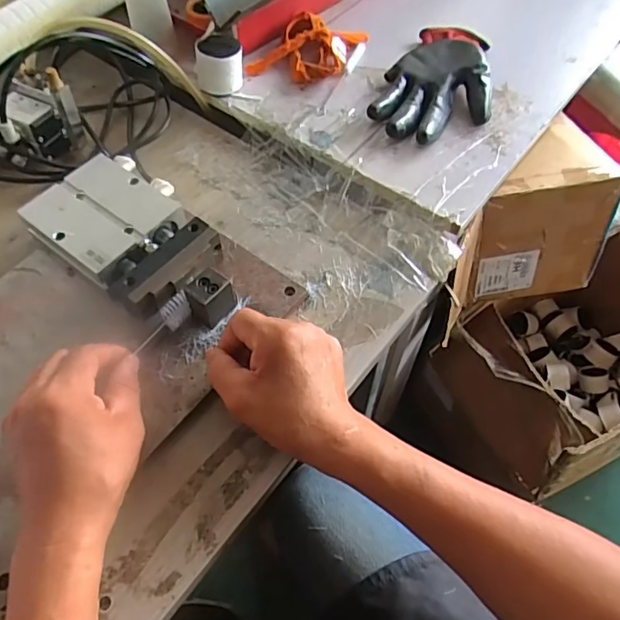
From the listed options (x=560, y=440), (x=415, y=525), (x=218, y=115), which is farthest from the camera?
(x=560, y=440)

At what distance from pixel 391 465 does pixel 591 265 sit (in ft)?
2.115

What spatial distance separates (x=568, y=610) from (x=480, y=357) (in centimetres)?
58.4

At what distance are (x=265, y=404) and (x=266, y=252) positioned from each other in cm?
19.0

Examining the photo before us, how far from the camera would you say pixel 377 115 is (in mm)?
559

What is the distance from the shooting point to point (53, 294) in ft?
1.522

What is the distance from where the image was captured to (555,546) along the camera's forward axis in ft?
1.033

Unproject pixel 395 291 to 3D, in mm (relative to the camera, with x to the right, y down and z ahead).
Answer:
(78, -17, 478)

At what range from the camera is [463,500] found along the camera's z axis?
33.5 centimetres

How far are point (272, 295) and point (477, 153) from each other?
0.273m

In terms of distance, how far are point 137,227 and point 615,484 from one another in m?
1.087

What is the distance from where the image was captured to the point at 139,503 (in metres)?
0.380

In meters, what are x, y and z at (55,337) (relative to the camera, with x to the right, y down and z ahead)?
(-0.215, 0.023, 0.444)

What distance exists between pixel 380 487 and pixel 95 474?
0.182 m

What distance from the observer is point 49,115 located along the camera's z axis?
1.728ft

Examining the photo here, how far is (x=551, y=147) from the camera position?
0.763m

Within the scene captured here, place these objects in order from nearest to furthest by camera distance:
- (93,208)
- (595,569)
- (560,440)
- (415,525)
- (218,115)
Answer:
(595,569), (415,525), (93,208), (218,115), (560,440)

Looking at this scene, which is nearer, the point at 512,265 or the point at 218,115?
the point at 218,115

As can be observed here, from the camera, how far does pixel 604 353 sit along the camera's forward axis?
1.071 metres

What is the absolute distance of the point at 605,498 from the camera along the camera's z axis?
1065 mm

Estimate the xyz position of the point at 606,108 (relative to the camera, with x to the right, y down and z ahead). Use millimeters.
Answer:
(591, -401, 1048)

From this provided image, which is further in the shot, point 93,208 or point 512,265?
point 512,265

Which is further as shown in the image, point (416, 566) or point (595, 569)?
point (416, 566)
